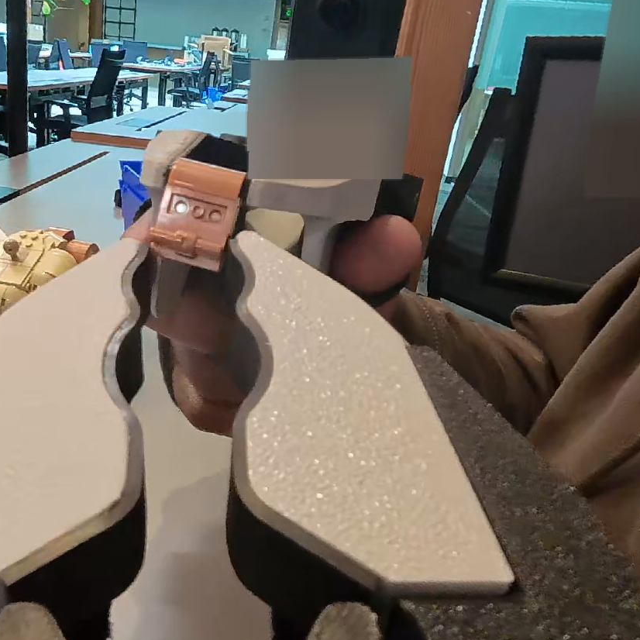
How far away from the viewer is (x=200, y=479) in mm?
320

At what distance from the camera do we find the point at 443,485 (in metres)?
0.079

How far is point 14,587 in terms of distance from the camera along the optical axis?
0.195 feet

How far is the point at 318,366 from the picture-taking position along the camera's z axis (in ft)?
0.304

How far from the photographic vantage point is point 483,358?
0.410 meters

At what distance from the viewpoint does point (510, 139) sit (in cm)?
83.5

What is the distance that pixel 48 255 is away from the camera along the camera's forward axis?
37.3 centimetres
